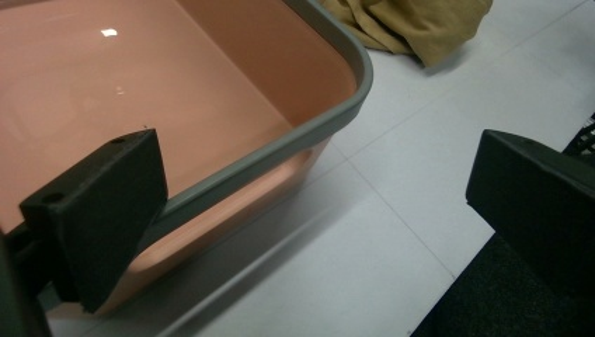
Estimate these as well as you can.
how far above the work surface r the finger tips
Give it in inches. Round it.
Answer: 4 in
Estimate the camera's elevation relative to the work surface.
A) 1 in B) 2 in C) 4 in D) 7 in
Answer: D
